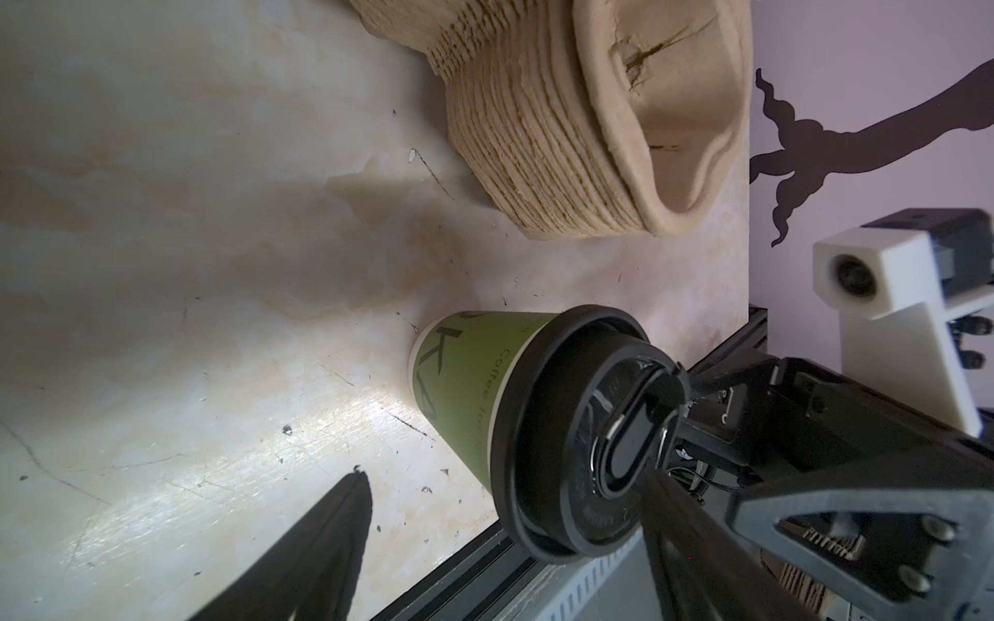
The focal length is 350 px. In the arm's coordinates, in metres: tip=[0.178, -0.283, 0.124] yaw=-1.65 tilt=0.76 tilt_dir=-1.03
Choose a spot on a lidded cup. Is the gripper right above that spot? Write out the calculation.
Lidded cup: at (484, 387)
Going straight down, the gripper lands at: (364, 389)
Error right in the picture: about 0.016 m
Error up in the picture: about 0.019 m
Picture right, in the arm's axes = (cos(yaw), sin(yaw)) = (cos(-1.65), sin(-1.65)) = (-0.079, -0.997)
Picture up, in the arm's axes = (-sin(yaw), cos(yaw)) = (0.997, -0.079)
Move = error right * picture right + error up * picture up = 0.016 * (-0.079, -0.997) + 0.019 * (0.997, -0.079) = (0.018, -0.017) m
New position = tip + move = (0.178, -0.283) + (0.018, -0.017) = (0.196, -0.300) m
Length of the move = sqrt(0.018^2 + (-0.017)^2) = 0.025 m
Lined up (within 0.02 m)? 0.025 >= 0.02, so no
